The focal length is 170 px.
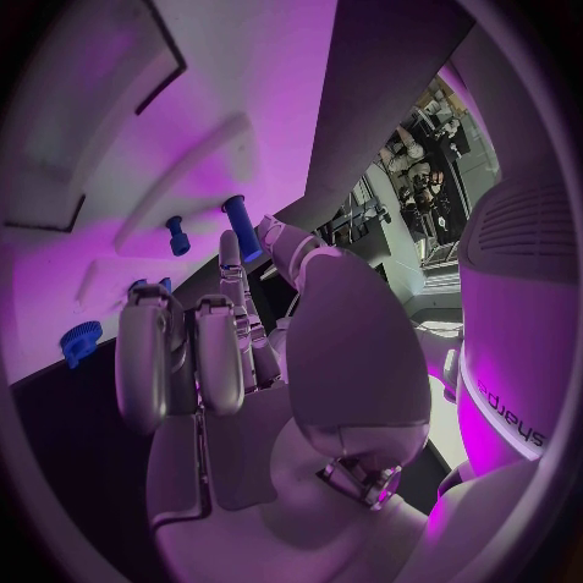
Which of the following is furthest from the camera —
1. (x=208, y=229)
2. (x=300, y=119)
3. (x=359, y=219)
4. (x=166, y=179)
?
(x=359, y=219)

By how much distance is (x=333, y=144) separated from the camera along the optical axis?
0.149 metres

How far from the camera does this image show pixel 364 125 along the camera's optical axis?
0.135m

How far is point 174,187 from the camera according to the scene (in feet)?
0.232

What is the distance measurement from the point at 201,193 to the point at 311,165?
13.0cm

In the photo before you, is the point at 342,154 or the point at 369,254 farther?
the point at 369,254

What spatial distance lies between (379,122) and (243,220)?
0.184 m

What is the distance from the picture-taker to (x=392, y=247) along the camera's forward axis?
2730mm

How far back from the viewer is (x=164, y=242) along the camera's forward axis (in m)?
0.107

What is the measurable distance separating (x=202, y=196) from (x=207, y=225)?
0.138ft

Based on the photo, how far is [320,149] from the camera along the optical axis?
0.148 metres

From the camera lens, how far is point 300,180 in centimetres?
17.8

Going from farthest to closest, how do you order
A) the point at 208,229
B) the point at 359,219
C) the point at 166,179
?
the point at 359,219, the point at 208,229, the point at 166,179

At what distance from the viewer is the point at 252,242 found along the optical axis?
12.2 cm

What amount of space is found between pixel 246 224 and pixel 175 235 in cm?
5.3

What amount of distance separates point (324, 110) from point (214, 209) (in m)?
0.108

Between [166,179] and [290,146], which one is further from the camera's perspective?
[290,146]

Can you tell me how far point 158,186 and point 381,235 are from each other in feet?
5.289

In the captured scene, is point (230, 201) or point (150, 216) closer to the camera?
point (150, 216)

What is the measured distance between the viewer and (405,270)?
109.91 inches

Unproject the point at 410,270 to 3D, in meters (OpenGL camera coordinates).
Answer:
(2.357, 0.327, -2.772)

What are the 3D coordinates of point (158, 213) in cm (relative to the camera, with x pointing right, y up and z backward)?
(-8.2, 3.9, -7.7)

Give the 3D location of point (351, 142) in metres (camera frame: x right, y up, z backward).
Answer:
(0.073, 0.143, -0.160)
